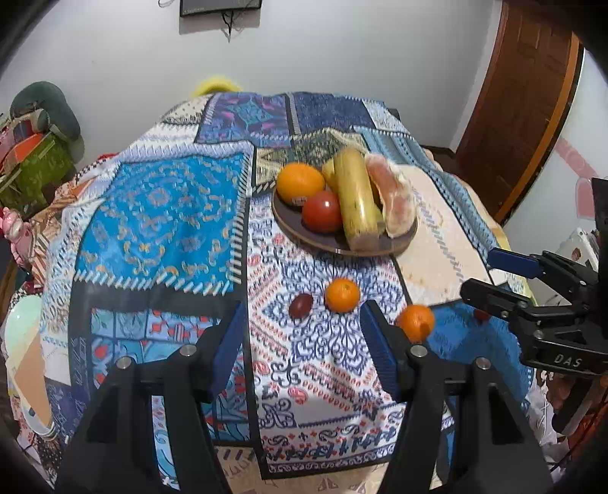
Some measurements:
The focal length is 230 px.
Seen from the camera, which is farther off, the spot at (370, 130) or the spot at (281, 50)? the spot at (281, 50)
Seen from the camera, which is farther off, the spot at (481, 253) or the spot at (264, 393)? the spot at (481, 253)
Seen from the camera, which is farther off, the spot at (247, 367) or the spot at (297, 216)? the spot at (297, 216)
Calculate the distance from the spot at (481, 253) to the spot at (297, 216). approx. 0.293 meters
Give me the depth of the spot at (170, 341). approx. 0.165 meters
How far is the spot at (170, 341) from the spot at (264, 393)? approx. 0.091 meters
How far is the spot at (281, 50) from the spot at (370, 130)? approx. 0.927 meters
